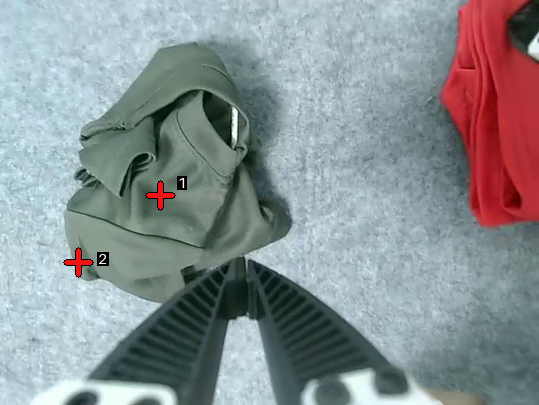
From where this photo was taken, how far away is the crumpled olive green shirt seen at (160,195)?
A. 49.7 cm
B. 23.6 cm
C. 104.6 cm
B
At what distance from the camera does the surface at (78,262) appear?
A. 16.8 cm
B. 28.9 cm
B
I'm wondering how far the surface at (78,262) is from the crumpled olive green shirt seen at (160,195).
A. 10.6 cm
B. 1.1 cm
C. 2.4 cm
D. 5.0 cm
A
